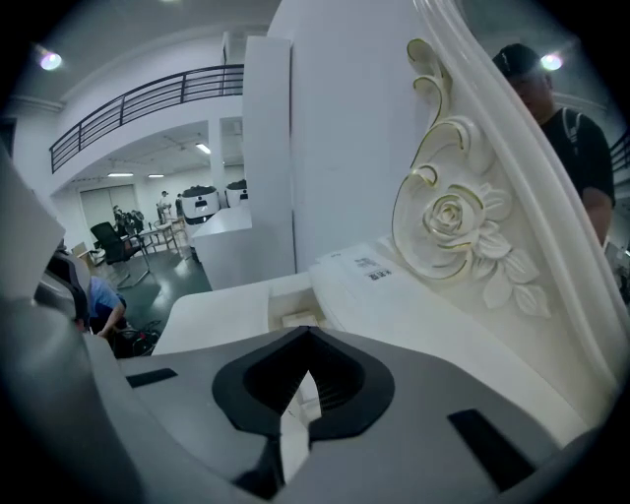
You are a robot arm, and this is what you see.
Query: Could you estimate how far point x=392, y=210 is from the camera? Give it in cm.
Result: The depth of point x=392, y=210 is 21.1 cm.
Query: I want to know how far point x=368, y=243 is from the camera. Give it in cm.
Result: In camera coordinates, point x=368, y=243 has a depth of 26.8 cm.
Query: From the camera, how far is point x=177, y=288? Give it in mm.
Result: In this image, the depth of point x=177, y=288 is roughly 1398 mm.
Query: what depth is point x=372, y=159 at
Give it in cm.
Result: Looking through the camera, point x=372, y=159 is about 22.9 cm away.
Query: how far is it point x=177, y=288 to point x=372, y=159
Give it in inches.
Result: In the real scene, point x=177, y=288 and point x=372, y=159 are separated by 86.0 in, point to point.
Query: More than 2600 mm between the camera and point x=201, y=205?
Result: No
